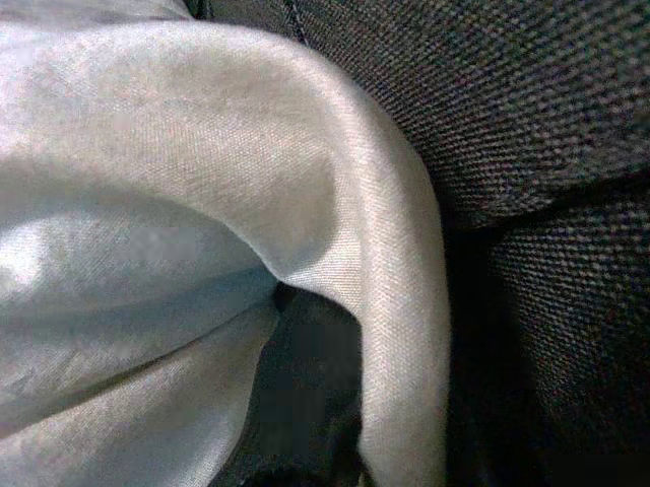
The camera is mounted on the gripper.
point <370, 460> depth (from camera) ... 5.4 centimetres
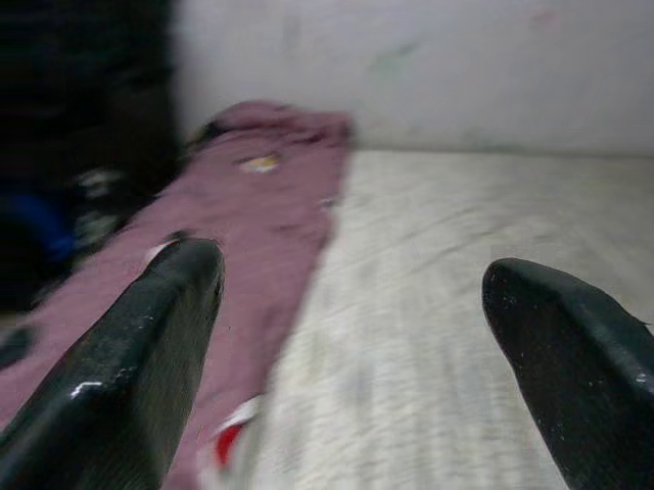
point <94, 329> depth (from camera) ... 6.4 centimetres
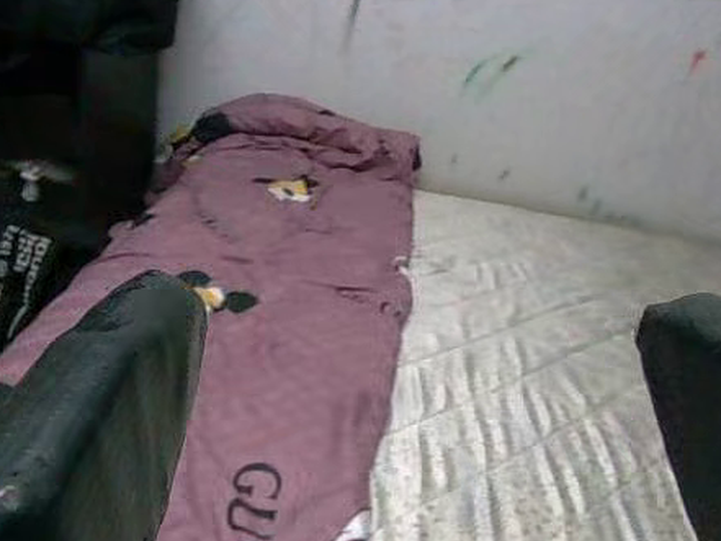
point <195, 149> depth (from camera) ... 140.4 centimetres
